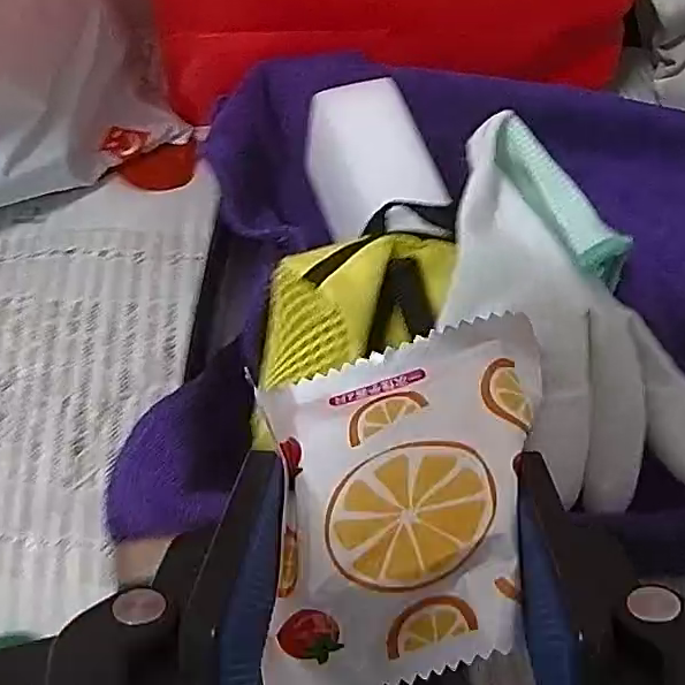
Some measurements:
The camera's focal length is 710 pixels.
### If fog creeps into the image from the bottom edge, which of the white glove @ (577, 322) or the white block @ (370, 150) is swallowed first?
the white glove

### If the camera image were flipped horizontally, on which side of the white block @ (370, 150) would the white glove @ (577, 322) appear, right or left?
left

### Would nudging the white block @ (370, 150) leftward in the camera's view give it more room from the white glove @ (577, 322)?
yes

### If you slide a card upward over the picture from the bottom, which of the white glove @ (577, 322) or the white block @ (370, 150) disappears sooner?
the white glove

